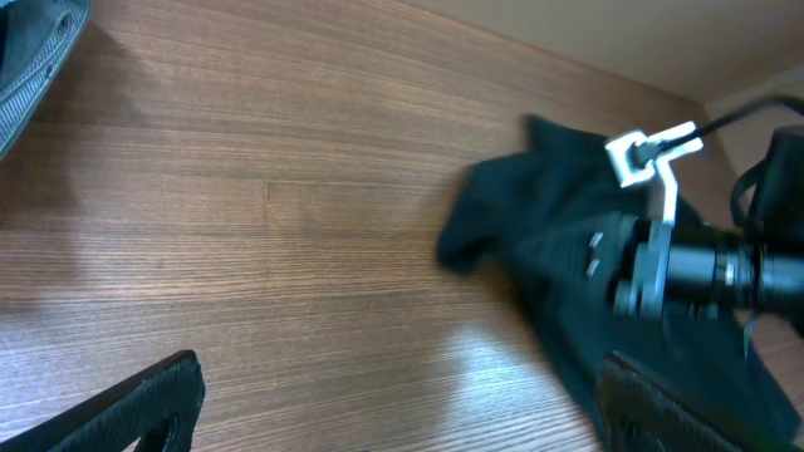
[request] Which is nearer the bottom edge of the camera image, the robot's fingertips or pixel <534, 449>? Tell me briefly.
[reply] Pixel <534, 449> is nearer the bottom of the camera image than the robot's fingertips.
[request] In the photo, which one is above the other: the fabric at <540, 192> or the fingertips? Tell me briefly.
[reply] In the photo, the fabric at <540, 192> is above the fingertips.
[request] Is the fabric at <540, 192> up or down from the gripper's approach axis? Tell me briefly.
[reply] The gripper should go down.
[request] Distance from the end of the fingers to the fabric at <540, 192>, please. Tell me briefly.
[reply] 441 millimeters away.
